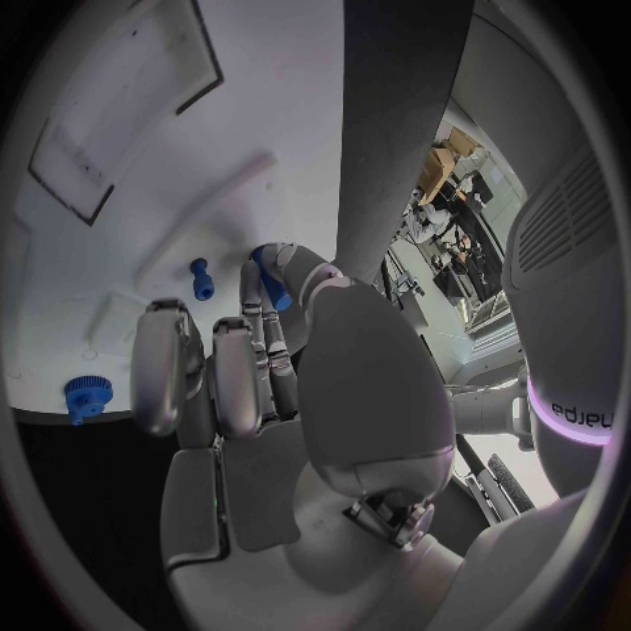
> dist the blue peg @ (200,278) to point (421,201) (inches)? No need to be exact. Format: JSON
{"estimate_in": 101}
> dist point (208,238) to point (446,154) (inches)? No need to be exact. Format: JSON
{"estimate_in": 91}
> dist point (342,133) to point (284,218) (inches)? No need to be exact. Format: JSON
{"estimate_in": 3}
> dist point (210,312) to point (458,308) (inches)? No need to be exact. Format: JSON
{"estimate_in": 157}
